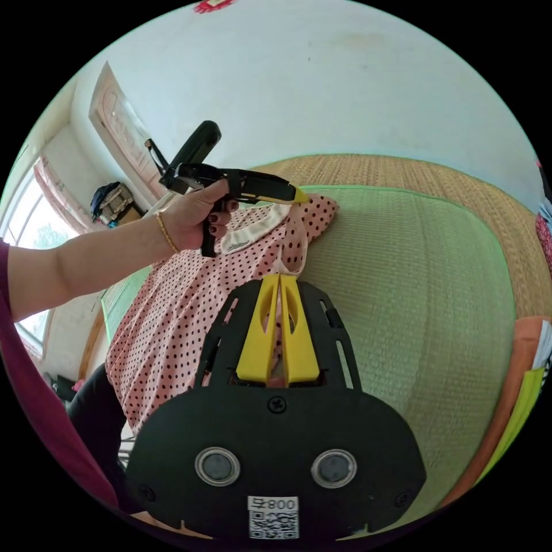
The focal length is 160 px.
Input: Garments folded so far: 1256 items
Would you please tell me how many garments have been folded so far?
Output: So far, 1256 garments have been folded.
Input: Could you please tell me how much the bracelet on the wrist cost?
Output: The photo can't show its price.
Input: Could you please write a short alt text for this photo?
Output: A person uses black and yellow hand-held grippers to handle a polka-dot garment on a woven mat.
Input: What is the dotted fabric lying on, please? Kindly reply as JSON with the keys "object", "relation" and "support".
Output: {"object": "dotted fabric", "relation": "on", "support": "green mat"}
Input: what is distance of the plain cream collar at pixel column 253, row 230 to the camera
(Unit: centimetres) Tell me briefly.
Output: 40.0 cm or so.
